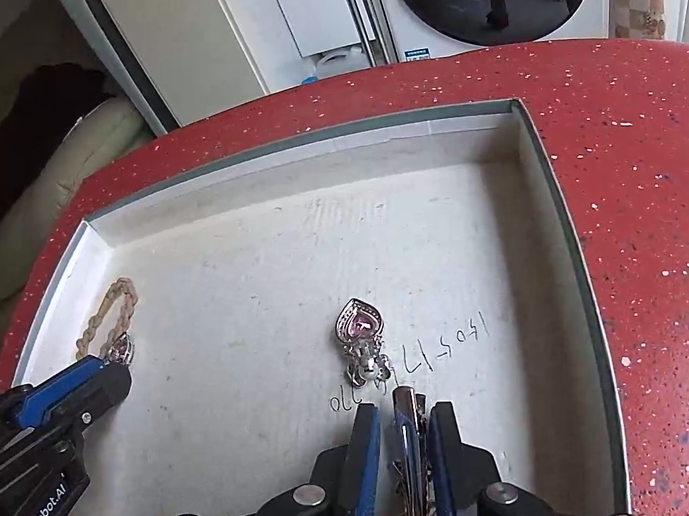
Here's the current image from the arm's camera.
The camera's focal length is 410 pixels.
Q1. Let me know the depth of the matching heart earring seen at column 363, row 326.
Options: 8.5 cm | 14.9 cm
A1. 14.9 cm

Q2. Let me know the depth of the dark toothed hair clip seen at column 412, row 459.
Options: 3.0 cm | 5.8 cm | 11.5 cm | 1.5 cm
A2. 11.5 cm

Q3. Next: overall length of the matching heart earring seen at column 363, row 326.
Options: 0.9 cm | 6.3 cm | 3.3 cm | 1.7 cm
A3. 3.3 cm

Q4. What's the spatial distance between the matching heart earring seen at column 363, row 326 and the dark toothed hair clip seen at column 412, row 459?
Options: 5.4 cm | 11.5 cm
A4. 5.4 cm

